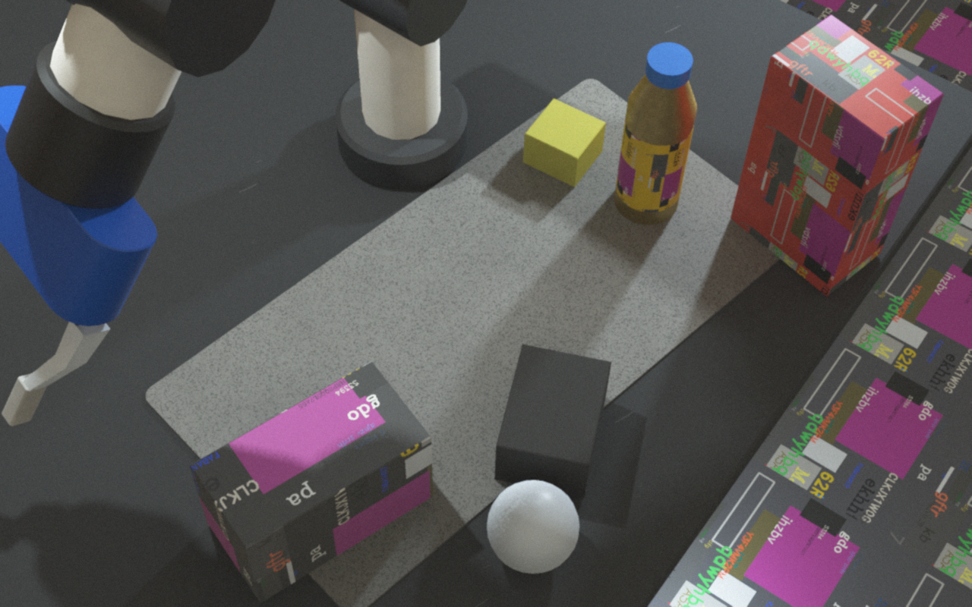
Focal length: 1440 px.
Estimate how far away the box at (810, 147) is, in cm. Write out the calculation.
Actual size: about 11.1 cm
Endpoints: (754, 125), (907, 186)
Apparent size = sqrt((907 - 754)^2 + (186 - 125)^2) = 165 px
Depth = focal length * actual size / apparent size = 1440 * 11.1 / 165 = 96.9 cm
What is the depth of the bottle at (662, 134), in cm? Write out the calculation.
Actual size: about 4.6 cm
Endpoints: (624, 128), (690, 139)
Apparent size = sqrt((690 - 624)^2 + (139 - 128)^2) = 67 px
Depth = focal length * actual size / apparent size = 1440 * 4.6 / 67 = 98.9 cm
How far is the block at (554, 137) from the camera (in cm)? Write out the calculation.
Actual size: about 5.4 cm
Endpoints: (531, 126), (596, 157)
Apparent size = sqrt((596 - 531)^2 + (157 - 126)^2) = 72 px
Depth = focal length * actual size / apparent size = 1440 * 5.4 / 72 = 108.0 cm
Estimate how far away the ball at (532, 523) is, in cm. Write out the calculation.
Actual size: about 5.5 cm
Endpoints: (527, 572), (538, 481)
Apparent size = sqrt((538 - 527)^2 + (572 - 481)^2) = 92 px
Depth = focal length * actual size / apparent size = 1440 * 5.5 / 92 = 86.1 cm
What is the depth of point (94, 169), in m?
0.693
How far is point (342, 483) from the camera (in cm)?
84.6
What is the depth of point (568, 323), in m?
1.007
